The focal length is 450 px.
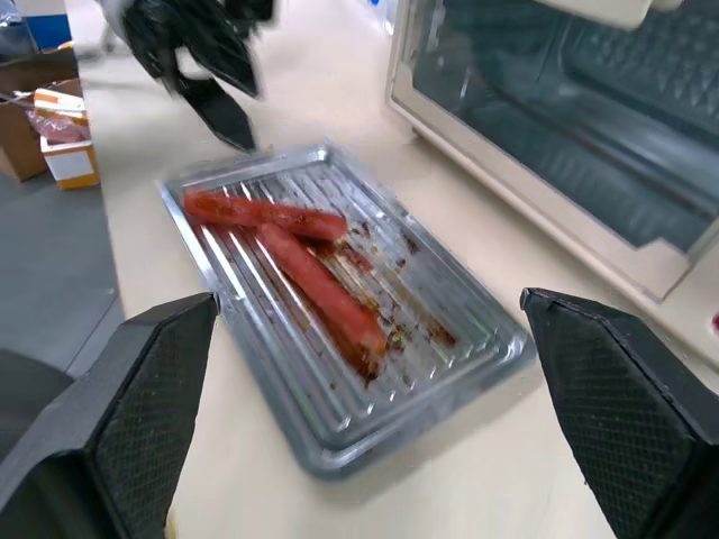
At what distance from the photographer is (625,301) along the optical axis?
10.83 inches

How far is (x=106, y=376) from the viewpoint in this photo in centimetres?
6.4

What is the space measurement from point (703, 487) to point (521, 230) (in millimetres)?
285

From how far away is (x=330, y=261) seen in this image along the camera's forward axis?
11.08 inches

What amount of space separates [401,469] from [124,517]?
6.42 inches

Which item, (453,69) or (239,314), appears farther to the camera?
(453,69)

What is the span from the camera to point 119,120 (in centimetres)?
36.0

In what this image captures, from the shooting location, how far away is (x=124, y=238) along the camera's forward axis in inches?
10.77

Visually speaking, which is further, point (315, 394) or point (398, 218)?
point (398, 218)

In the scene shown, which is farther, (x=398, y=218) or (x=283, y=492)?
(x=398, y=218)

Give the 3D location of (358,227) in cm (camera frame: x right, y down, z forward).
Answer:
(0.4, -2.9, 30.6)

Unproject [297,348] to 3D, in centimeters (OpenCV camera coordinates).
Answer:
(-2.9, 4.2, 23.4)

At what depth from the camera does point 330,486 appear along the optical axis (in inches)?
7.71

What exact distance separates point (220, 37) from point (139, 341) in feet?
0.796

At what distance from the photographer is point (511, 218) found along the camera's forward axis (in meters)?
0.333

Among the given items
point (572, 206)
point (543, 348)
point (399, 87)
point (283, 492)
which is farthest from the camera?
point (399, 87)

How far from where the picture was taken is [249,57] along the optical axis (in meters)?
0.273

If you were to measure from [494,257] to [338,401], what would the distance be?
152 millimetres

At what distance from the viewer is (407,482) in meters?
0.201

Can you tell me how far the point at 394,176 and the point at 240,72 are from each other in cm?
14.3

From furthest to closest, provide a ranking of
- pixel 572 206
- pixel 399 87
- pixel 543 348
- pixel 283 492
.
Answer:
pixel 399 87 → pixel 572 206 → pixel 283 492 → pixel 543 348

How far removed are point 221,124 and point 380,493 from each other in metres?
0.268

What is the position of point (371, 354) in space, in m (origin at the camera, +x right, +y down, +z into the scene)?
(0.010, 0.045, 0.234)
